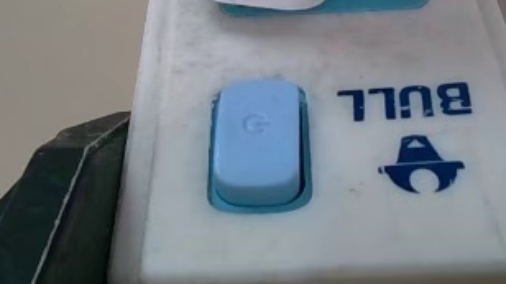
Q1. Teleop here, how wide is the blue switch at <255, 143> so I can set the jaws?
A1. 0.012 m

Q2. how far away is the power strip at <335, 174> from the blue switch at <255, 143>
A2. 0.011 m

